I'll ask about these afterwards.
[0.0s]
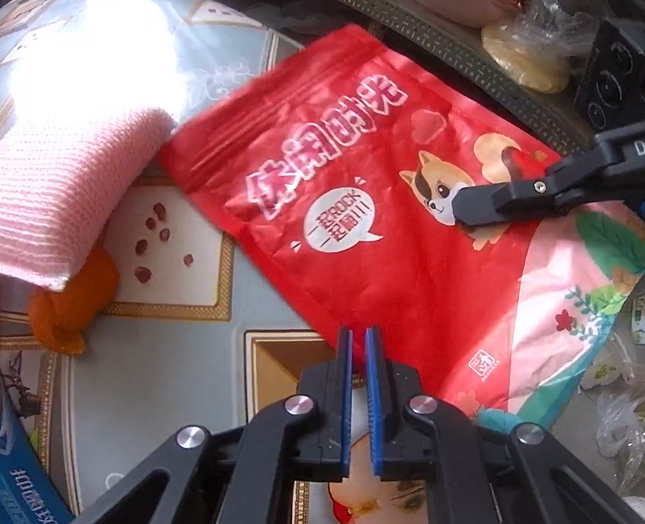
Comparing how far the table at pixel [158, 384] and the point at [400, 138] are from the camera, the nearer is the table at pixel [158, 384].
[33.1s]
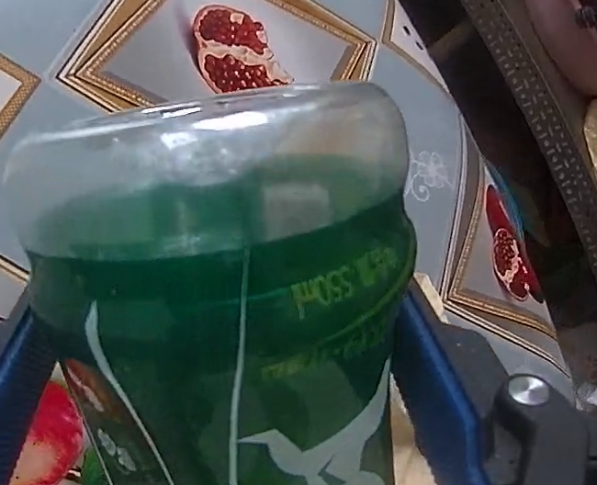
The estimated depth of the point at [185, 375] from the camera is 7.8 centimetres.
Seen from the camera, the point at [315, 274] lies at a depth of 7.6 centimetres.
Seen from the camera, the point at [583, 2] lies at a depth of 66.5 centimetres.
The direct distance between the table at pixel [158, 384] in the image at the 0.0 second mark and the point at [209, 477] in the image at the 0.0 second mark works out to 6.2 centimetres.
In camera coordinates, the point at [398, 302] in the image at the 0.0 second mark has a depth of 12.7 centimetres.
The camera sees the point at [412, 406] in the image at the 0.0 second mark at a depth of 7.4 centimetres.
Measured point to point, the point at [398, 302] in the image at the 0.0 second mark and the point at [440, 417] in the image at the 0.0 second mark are 6.2 centimetres apart.
